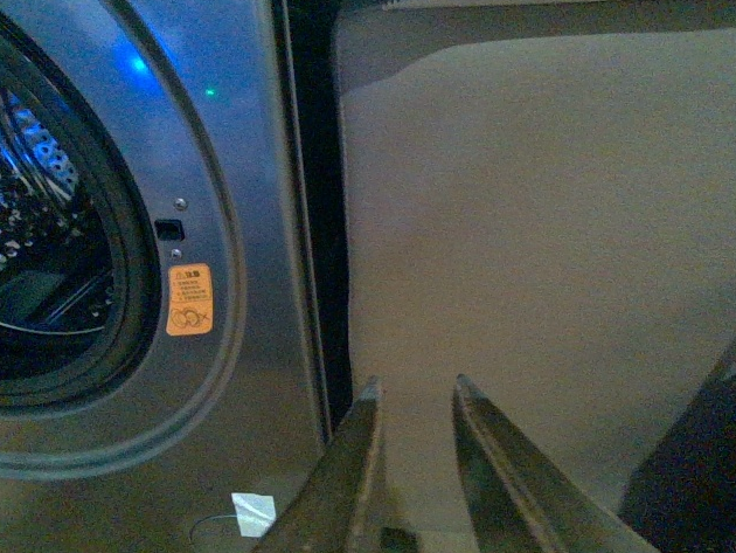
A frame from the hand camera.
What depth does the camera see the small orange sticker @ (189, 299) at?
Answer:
About 13.6 inches.
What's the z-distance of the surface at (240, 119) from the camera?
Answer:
About 10.9 inches.
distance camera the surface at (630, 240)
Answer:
About 12.4 inches.
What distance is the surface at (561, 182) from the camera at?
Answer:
About 11.7 inches.
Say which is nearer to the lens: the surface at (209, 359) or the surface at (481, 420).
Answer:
The surface at (481, 420).
